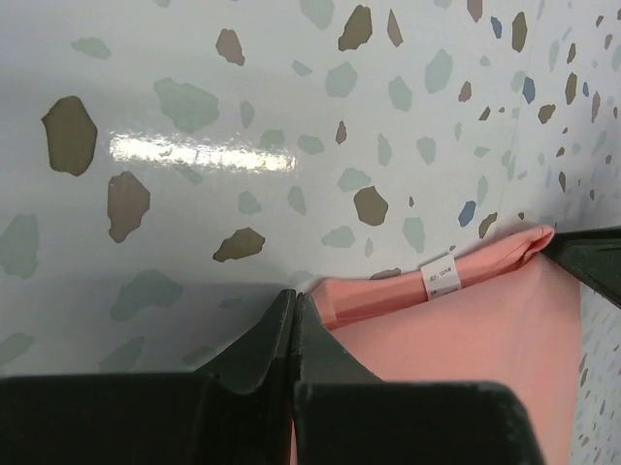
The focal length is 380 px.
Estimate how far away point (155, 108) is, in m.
0.111
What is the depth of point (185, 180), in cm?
12.1
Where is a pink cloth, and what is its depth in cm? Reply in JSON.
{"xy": [507, 329], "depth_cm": 22.3}
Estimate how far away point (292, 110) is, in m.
0.136
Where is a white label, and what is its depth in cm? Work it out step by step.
Position in the image: (441, 276)
Opposite edges: (435, 260), (446, 293)
Apparent span = √((446 - 435)² + (293 - 260)²) = 35 px
Actual span ≈ 1.9 cm
Distance = focal length · actual span / apparent span = 380 · 1.9 / 35 = 20.6 cm
